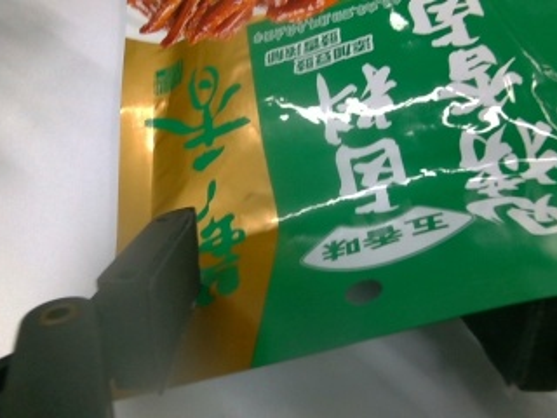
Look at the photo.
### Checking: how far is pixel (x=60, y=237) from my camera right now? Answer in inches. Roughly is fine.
6

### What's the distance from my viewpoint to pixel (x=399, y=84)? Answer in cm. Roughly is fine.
10

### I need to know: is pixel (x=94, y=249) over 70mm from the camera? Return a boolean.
True

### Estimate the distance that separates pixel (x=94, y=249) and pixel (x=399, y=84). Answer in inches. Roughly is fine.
5

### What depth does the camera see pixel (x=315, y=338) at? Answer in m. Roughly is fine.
0.08

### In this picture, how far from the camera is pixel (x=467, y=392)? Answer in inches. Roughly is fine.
4

